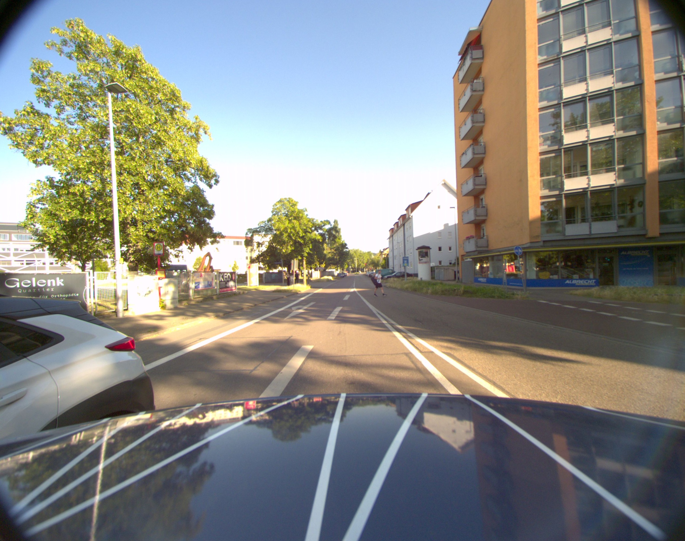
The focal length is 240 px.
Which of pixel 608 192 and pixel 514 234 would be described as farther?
pixel 514 234

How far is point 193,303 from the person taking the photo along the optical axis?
531 inches

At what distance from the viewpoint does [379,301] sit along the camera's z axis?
44.4 ft

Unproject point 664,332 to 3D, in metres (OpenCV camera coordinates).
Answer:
(8.34, 1.55, 6.26)

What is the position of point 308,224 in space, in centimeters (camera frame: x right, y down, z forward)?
(-363, -491, 2451)

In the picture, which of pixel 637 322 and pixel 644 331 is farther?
pixel 637 322

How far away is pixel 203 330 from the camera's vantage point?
801 centimetres

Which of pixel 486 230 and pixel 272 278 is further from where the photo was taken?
pixel 272 278

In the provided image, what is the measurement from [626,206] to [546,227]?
4.04m

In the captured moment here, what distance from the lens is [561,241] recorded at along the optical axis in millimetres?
14807

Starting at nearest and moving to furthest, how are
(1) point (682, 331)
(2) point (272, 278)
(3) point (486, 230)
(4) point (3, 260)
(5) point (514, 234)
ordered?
(1) point (682, 331), (5) point (514, 234), (3) point (486, 230), (2) point (272, 278), (4) point (3, 260)

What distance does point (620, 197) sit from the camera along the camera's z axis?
48.1 feet

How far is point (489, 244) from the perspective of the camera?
21.0 meters

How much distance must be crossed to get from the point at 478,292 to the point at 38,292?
18.6 m

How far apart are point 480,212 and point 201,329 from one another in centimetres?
2243

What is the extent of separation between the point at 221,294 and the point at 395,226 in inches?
2372

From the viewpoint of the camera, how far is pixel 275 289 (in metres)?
25.2

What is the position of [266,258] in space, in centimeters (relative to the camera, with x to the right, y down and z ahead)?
(-1395, -263, 4320)

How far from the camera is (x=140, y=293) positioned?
9818 millimetres

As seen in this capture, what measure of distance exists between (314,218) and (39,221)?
1792 centimetres

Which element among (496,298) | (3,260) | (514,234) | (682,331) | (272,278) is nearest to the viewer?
(682,331)

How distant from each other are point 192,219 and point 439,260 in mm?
43191

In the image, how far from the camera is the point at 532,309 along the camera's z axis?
975 cm
